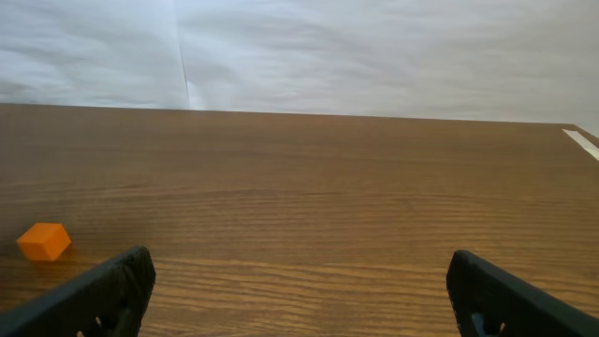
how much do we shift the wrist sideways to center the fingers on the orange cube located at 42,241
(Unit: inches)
9.8 inches to the left, more or less.
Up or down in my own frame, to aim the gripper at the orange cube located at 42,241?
You'd move down.
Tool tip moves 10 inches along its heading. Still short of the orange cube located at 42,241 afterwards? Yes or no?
no
